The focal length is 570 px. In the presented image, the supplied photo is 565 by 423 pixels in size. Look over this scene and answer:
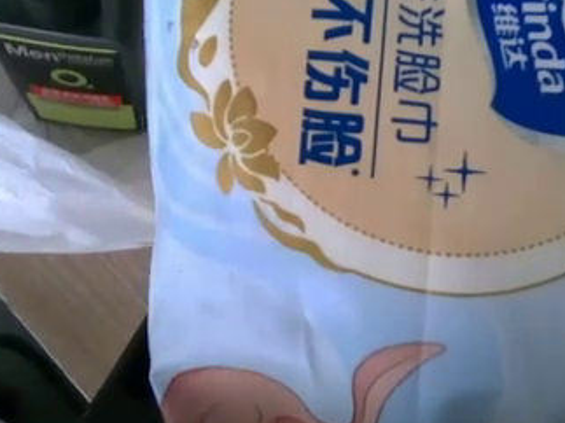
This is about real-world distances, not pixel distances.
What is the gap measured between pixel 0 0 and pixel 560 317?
0.804 ft

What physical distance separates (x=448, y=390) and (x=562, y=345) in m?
0.015

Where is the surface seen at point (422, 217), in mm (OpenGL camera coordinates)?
(16, -1, -63)

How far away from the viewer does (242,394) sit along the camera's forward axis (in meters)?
0.071

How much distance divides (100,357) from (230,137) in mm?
274

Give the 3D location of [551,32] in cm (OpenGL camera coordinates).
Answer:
(2.9, 2.0, -6.1)

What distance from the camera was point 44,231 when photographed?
24.6 cm

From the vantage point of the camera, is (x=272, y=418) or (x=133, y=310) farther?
(x=133, y=310)

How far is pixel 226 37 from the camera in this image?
0.213 feet

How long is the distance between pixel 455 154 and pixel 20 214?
0.218 m

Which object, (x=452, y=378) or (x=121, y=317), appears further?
(x=121, y=317)

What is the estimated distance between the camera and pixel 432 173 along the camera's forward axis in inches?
2.46

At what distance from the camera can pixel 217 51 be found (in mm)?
65

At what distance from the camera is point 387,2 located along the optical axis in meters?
0.062

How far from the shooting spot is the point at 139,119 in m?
0.328

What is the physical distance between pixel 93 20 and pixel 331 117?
209mm

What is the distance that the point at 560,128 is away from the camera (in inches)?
2.42

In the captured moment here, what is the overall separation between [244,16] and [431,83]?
2.2cm

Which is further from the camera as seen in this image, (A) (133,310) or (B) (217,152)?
(A) (133,310)

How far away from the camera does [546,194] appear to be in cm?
6.2

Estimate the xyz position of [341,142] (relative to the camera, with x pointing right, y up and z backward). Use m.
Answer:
(0.007, 0.008, -0.064)
